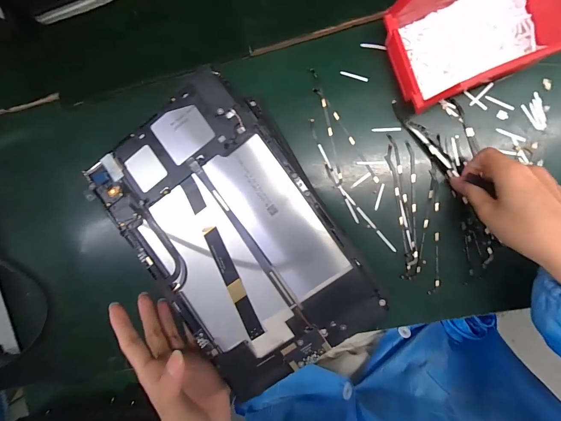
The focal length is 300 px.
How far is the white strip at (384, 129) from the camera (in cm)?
33.9
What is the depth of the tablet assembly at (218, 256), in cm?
24.3
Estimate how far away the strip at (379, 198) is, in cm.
34.4
